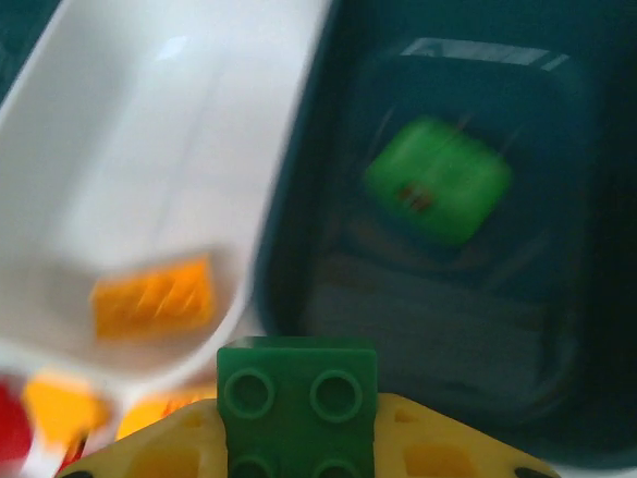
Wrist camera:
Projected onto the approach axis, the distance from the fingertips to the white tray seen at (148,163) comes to 21.3cm.
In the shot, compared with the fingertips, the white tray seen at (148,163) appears higher.
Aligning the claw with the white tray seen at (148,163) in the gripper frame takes 9.4cm left and 0.7cm up.
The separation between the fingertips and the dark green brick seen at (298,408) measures 1.6cm.
